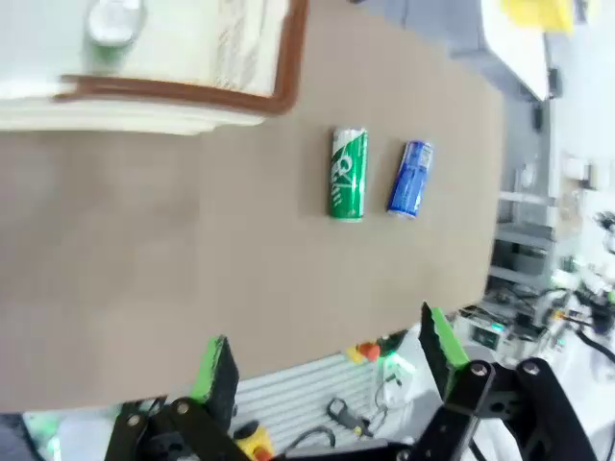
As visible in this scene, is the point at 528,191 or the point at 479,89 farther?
the point at 528,191

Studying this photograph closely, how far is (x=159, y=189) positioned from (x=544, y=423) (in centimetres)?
40.3

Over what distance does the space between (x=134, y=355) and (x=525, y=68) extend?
1.35 m

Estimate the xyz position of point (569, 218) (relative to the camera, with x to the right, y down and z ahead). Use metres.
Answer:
(1.922, -0.212, 2.120)

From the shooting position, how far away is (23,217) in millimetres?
281

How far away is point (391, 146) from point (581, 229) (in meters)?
2.93

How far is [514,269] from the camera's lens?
249.1 cm

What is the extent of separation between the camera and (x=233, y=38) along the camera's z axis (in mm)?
299

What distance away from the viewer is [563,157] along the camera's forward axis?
6.357 ft

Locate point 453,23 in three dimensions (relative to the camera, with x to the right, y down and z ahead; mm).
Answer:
(1001, -1607, 2003)

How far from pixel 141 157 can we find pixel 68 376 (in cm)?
28.7

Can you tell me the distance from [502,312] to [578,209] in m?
1.08

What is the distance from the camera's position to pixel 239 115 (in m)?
0.22

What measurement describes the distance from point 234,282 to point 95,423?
0.37m

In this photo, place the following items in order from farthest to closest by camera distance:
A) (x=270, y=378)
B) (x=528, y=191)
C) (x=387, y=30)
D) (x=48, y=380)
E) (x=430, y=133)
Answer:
(x=528, y=191) → (x=270, y=378) → (x=430, y=133) → (x=387, y=30) → (x=48, y=380)

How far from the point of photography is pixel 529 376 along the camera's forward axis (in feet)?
0.28

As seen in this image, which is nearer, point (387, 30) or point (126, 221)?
point (126, 221)

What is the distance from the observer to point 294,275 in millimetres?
514

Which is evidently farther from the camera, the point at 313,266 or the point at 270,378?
the point at 270,378

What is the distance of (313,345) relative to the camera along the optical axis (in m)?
0.57

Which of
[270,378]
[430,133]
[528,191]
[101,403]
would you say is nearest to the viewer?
[101,403]

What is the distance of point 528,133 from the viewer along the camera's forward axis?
126.06 inches

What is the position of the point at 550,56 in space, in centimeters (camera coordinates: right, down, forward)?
(285.7, -230.6, 305.5)
